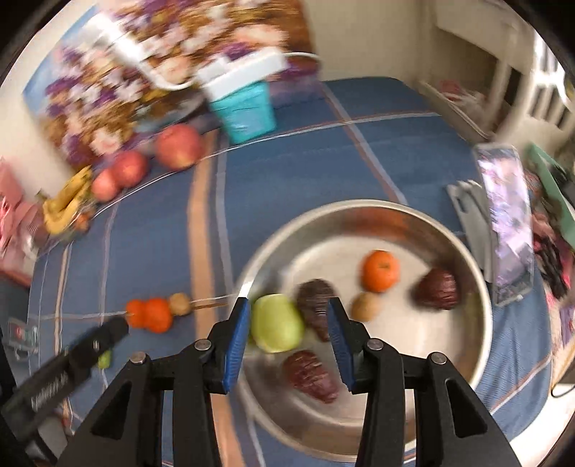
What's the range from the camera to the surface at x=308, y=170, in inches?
approx. 9.9in

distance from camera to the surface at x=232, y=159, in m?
approx. 0.288m

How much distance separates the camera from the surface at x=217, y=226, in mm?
approx. 243mm

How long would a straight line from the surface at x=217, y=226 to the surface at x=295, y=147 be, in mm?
approx. 145mm

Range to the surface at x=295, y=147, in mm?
approx. 274mm

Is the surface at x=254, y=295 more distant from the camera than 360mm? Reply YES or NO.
NO

